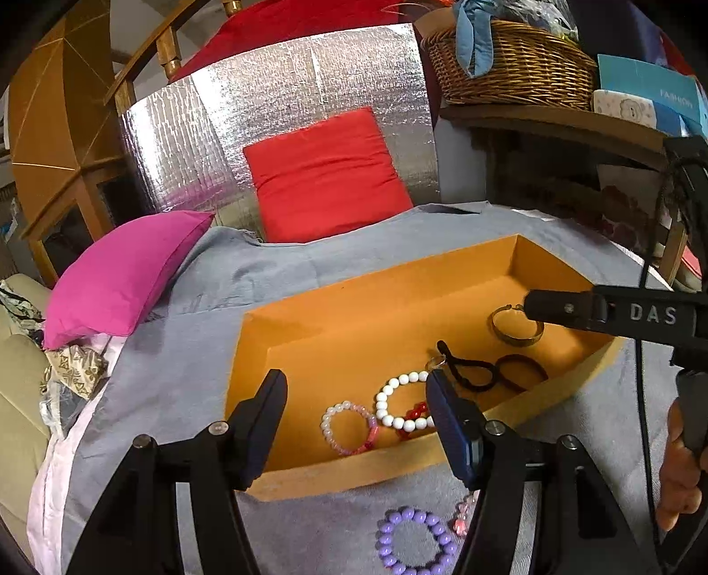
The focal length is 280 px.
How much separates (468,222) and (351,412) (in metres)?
0.453

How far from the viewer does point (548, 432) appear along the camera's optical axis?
161 mm

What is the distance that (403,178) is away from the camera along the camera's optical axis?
0.884 metres

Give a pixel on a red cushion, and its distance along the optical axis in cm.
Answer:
[327, 175], 69.1 cm

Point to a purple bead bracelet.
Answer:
[415, 542]

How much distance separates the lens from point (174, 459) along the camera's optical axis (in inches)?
2.26

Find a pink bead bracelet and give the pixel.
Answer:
(348, 428)

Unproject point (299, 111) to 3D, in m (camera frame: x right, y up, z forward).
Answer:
(-0.166, 0.540, 0.705)

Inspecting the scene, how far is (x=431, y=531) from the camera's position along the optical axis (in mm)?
130

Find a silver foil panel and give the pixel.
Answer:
(197,130)

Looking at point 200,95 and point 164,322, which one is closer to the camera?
point 164,322

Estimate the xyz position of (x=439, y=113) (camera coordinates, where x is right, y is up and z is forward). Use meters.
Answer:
(0.289, 0.603, 0.773)

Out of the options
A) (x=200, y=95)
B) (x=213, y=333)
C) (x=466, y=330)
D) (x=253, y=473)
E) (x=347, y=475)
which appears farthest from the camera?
(x=200, y=95)

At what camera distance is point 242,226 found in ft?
2.858

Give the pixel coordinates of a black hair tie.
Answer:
(470, 370)

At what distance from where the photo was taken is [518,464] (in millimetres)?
51

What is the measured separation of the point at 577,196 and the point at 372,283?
2.561 ft

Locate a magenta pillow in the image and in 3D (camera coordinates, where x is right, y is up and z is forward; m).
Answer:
(126, 274), at (-0.358, 0.027, 0.324)

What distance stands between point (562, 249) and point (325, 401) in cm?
42.1

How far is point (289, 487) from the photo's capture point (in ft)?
0.492

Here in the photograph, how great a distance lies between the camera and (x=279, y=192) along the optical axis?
0.693m

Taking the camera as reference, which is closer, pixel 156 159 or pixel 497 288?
pixel 497 288

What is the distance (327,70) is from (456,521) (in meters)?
0.987
